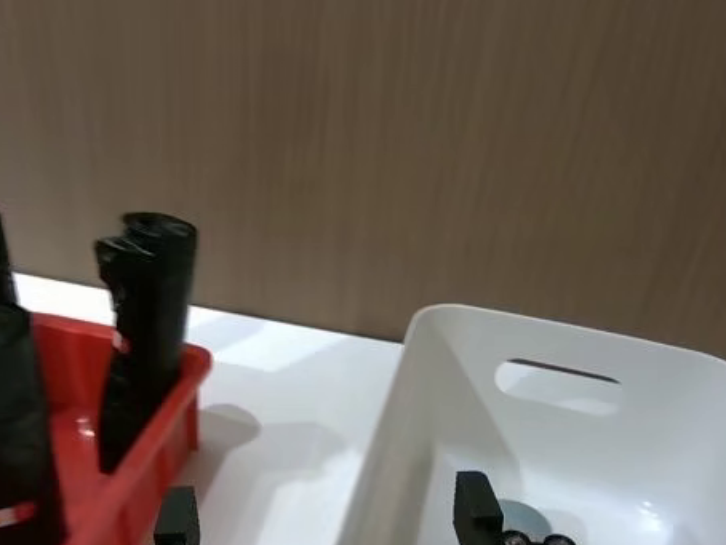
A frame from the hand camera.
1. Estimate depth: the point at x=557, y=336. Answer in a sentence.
Along the camera's viewing axis, the point at x=557, y=336 is 39.4 cm out.
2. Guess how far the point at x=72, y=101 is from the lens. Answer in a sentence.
The z-distance from the camera to the point at x=72, y=101 is 52.5 cm.
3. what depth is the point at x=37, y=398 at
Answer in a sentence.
The distance from the camera to the point at x=37, y=398 is 26.2 cm.
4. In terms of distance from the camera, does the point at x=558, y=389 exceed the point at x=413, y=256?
No
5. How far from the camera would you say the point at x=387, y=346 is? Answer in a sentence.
Relative to the camera, the point at x=387, y=346 sits at a depth of 57.1 cm.
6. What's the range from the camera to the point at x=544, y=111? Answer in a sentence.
The point at x=544, y=111 has a depth from the camera of 46.7 cm.
